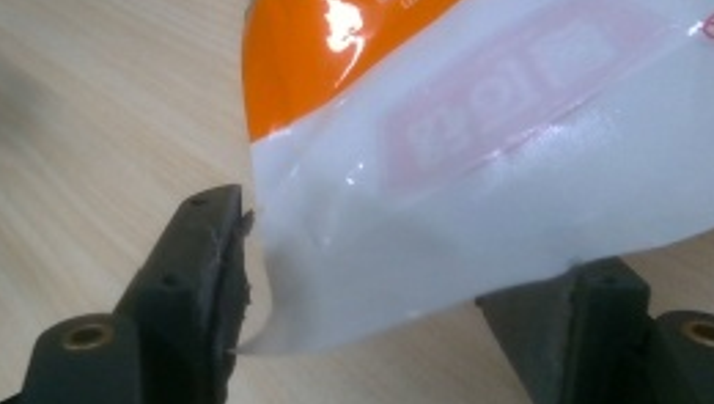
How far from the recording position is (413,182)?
84mm

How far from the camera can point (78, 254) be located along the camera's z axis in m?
0.174

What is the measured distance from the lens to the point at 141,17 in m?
0.184

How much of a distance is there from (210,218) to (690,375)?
2.43 inches

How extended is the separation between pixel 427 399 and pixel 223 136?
8.5 centimetres

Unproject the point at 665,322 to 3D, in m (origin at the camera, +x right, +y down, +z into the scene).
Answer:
(0.034, 0.014, 0.070)

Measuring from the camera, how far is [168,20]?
7.02 inches

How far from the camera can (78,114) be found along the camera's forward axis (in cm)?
18.8

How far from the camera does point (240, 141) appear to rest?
156 millimetres

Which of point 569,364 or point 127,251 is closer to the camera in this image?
point 569,364

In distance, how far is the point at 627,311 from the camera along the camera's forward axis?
0.072 metres

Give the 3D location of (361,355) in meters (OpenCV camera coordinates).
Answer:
(0.001, 0.033, 0.129)

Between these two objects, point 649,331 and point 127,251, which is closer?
point 649,331

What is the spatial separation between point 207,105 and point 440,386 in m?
0.097

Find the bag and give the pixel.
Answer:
[553, 78]

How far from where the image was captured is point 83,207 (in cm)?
17.8

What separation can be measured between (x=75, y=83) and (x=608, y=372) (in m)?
0.182

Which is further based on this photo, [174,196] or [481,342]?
[174,196]
